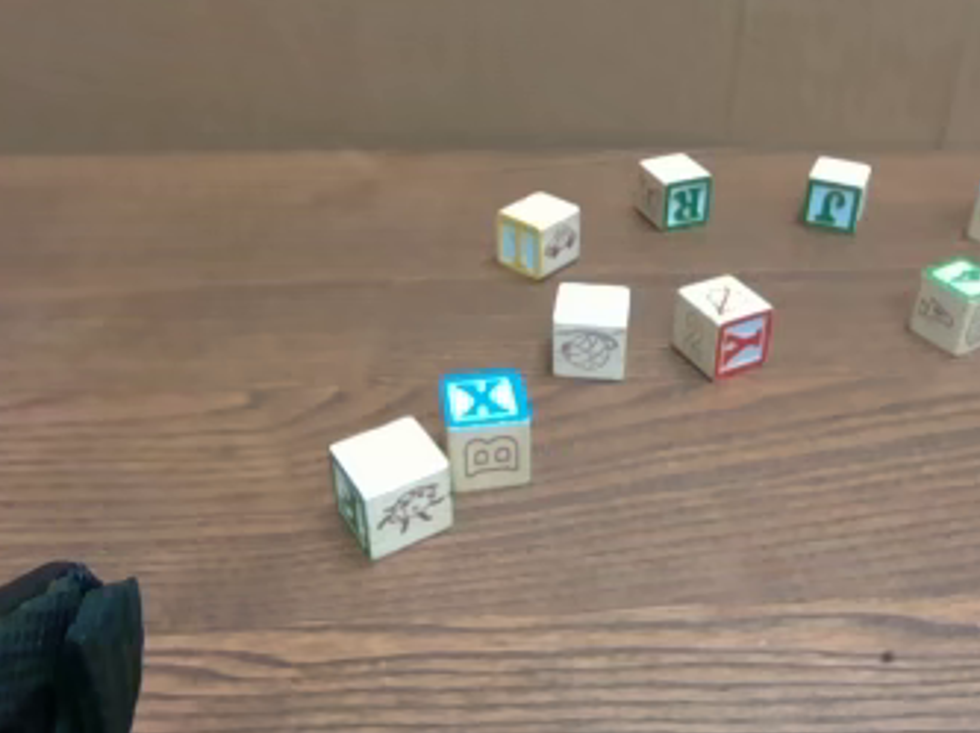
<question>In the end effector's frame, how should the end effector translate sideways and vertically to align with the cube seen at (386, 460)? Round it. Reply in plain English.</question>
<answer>In the gripper's own frame, pointing the fingers straight at the cube seen at (386, 460) calls for a shift of 6 centimetres to the left and 12 centimetres down.</answer>
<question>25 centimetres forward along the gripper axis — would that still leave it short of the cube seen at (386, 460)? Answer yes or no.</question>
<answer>No</answer>
